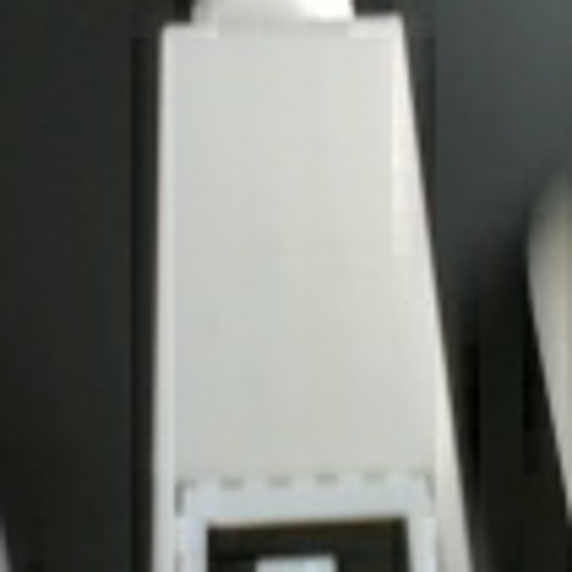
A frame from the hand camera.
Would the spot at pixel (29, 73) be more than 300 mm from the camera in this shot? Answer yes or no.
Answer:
no
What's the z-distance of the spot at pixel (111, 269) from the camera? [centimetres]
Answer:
around 20.6 cm
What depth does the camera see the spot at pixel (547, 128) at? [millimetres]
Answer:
around 228 mm
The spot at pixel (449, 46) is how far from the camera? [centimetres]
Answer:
around 22.2 cm
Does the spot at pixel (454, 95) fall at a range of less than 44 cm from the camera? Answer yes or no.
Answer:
yes
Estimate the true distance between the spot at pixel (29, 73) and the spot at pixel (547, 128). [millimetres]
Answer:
around 131 mm
